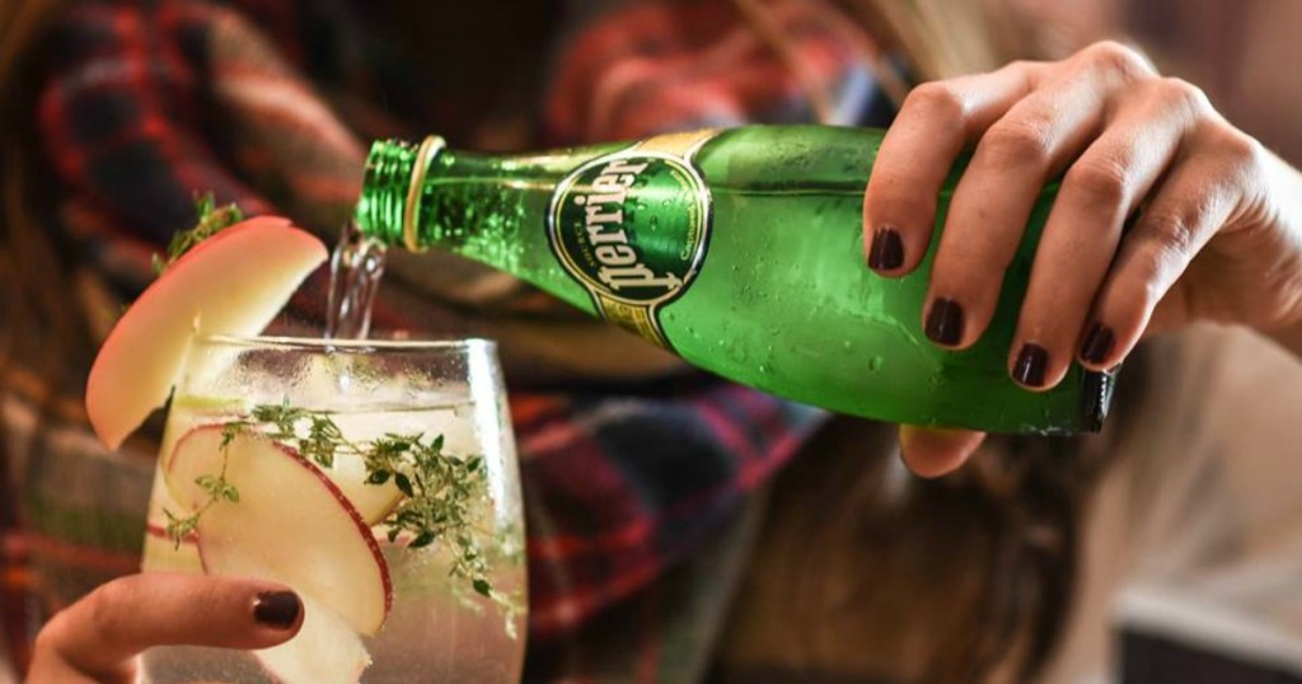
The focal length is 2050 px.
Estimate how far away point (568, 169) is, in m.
0.55
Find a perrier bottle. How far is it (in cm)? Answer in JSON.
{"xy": [726, 267], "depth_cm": 55.2}
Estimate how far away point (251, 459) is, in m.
0.49
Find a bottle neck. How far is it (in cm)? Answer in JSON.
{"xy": [394, 190], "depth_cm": 54.7}
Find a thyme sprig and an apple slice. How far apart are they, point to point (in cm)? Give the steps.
Thyme sprig: at (385, 462), depth ≈ 48.9 cm
Apple slice: at (193, 310), depth ≈ 51.8 cm
Difference across the image ≈ 6.4 cm
Depth difference = 51.8 − 48.9 = 2.9 cm
Total distance = √(difference across the image² + depth difference²) = √(6.4² + 2.9²) = 7.0 cm
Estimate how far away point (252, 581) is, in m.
0.48
